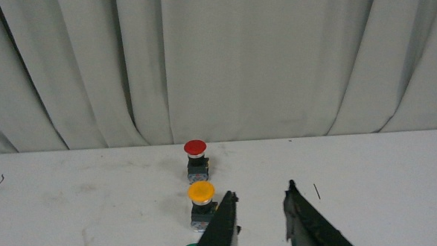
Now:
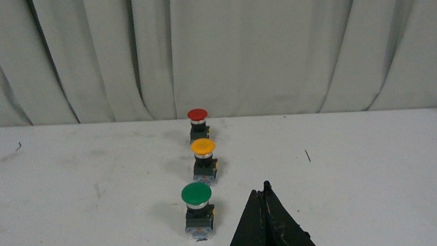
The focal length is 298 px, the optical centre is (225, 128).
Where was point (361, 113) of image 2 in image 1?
[374, 135]
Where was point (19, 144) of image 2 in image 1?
[2, 176]
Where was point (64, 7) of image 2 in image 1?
[44, 30]
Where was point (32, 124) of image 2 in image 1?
[17, 151]
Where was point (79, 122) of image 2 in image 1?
[68, 149]
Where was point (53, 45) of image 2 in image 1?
[35, 71]
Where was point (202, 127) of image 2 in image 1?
[200, 161]
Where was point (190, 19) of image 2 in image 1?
[186, 41]
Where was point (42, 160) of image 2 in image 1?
[25, 198]
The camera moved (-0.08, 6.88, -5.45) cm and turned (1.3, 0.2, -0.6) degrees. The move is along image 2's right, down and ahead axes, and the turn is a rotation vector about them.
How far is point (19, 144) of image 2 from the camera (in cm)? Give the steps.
Match in image 1: (2, 176)
Lens distortion: small
Corrected for the turn = (2, 176) rotated by (-1.3, -0.2, 0.6) degrees = (-1, 181)
Shift in y = 181 - 144 = 37 px
Pixels from centre = 181 - 128 = 53 px
Depth = (focal length × move down - pixels from centre × move ahead) / shift = (298 × 6.88 - 53 × (-5.45)) / 37 = (2050.24 - (-288.85)) / 37 = 2339.09 / 37 = 63.2 cm
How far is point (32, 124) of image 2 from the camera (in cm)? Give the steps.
Match in image 1: (17, 151)
Lens distortion: small
Corrected for the turn = (17, 151) rotated by (-1.3, -0.2, 0.6) degrees = (15, 156)
Shift in y = 156 - 124 = 32 px
Pixels from centre = 156 - 128 = 28 px
Depth = (focal length × move down - pixels from centre × move ahead) / shift = (298 × 6.88 - 28 × (-5.45)) / 32 = (2050.24 - (-152.6)) / 32 = 2202.84 / 32 = 68.8 cm
